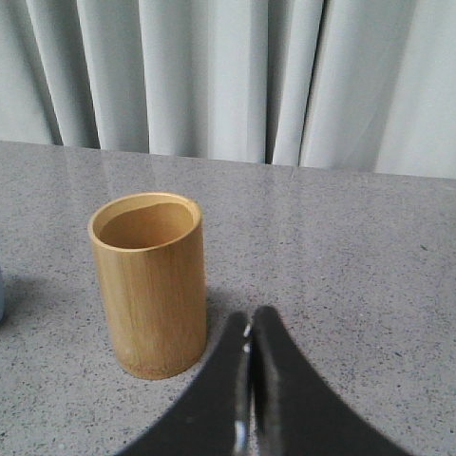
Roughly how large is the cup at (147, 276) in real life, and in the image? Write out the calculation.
Real size: about 14.6 cm
Edges: (143, 193), (153, 378)
Apparent size = sqrt((153 - 143)^2 + (378 - 193)^2) = 185 px
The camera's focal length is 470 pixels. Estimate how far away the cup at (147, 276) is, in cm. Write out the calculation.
Depth = focal length * real size / apparent size = 470 * 14.6 / 185 = 37.1 cm
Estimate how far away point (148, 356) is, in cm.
35.9
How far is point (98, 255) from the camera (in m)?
0.319
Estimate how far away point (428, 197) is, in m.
0.640
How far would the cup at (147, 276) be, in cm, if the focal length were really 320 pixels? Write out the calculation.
Depth = focal length * real size / apparent size = 320 * 14.6 / 185 = 25.3 cm
